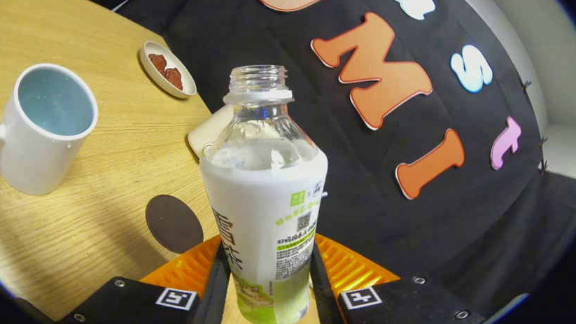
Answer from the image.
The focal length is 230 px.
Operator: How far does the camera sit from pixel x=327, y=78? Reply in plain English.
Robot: Relative to the camera, pixel x=327, y=78 sits at a depth of 60.7cm.
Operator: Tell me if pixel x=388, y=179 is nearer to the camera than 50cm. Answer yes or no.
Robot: No.
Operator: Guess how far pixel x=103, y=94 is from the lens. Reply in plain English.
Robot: The distance from the camera to pixel x=103, y=94 is 26.7cm.
